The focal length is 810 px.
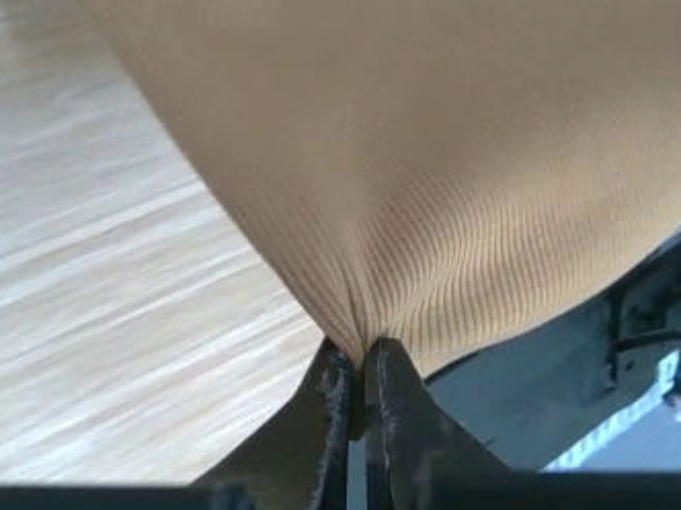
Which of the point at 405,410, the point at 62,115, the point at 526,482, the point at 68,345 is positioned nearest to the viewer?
the point at 526,482

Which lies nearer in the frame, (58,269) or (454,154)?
(454,154)

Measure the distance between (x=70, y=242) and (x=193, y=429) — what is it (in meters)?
0.091

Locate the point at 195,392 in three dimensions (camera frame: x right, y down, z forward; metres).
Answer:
(-0.052, 0.049, 0.294)

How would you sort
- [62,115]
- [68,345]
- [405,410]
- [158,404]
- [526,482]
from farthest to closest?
[158,404] → [68,345] → [62,115] → [405,410] → [526,482]

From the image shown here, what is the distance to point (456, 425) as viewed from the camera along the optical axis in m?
0.096

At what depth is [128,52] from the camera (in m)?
0.170

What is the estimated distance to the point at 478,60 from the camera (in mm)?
181

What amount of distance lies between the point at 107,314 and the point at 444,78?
0.464 feet

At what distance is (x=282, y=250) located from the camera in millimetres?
142

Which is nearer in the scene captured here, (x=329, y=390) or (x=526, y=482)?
(x=526, y=482)

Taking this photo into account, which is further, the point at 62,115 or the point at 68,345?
the point at 68,345

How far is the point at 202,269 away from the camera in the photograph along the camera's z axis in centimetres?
27.6

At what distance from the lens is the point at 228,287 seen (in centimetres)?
28.5

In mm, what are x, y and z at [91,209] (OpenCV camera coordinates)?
(-74, -14, 245)

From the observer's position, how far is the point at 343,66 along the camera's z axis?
0.177m

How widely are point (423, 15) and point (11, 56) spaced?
0.361ft

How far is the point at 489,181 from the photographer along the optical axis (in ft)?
0.529

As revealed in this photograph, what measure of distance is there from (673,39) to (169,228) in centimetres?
16.0

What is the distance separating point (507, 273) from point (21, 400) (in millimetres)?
168

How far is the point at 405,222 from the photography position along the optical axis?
0.152m

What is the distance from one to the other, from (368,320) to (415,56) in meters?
0.070

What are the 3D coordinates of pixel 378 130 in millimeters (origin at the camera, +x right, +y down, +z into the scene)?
(8, -26, 166)
